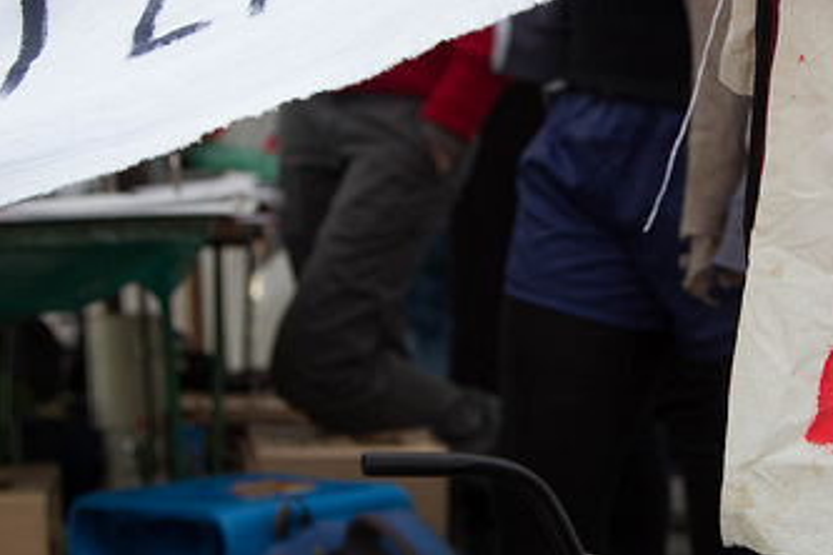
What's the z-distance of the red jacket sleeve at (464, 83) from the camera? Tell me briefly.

Close to 4.00 metres.

